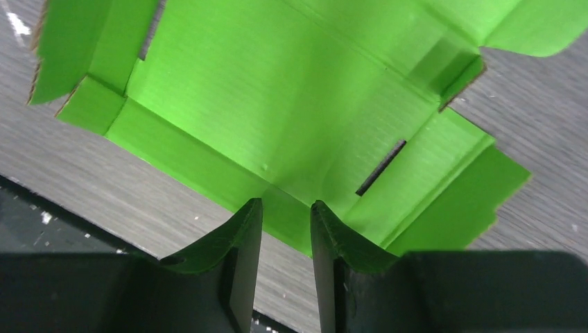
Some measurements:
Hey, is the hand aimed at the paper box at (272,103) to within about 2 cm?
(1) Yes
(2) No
(2)
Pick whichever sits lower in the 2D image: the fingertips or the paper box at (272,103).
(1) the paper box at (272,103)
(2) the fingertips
(2)
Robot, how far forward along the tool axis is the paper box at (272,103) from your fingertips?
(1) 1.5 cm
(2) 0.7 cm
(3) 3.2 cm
(3)
